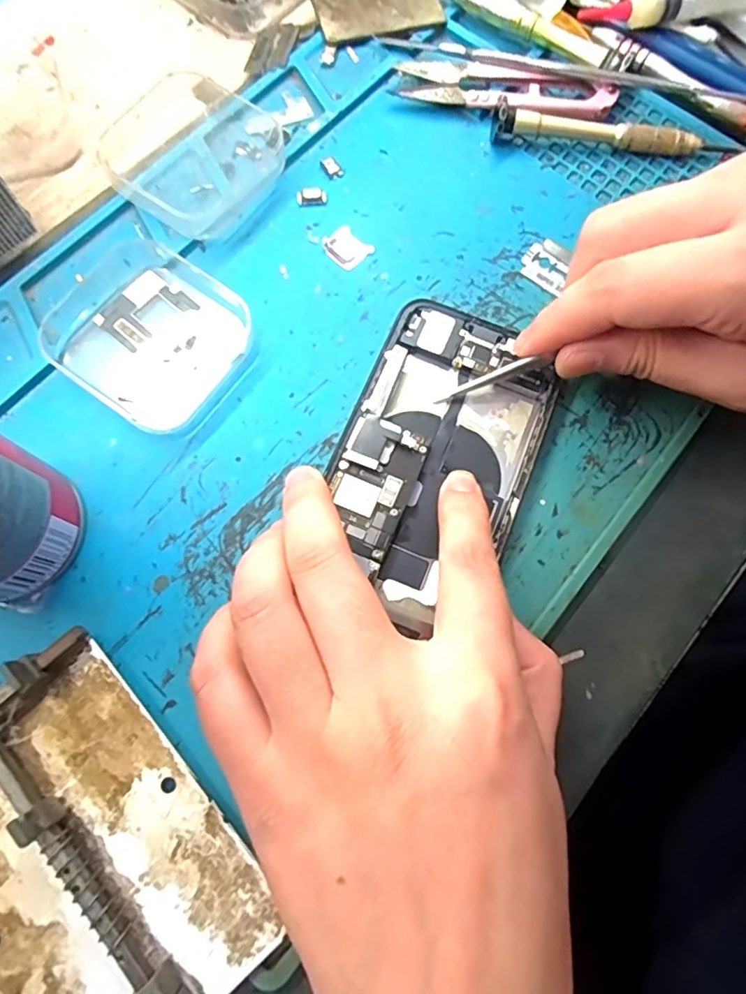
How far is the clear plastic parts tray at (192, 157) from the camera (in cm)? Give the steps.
Edges: (125, 110), (261, 202)
Real span ~ 7.1 cm
Apparent span = sqrt((261 - 125)**2 + (202 - 110)**2) = 164 px
Focal length ~ 540 px
Depth = focal length * real span / apparent span = 540 * 7.1 / 164 = 23.4 cm
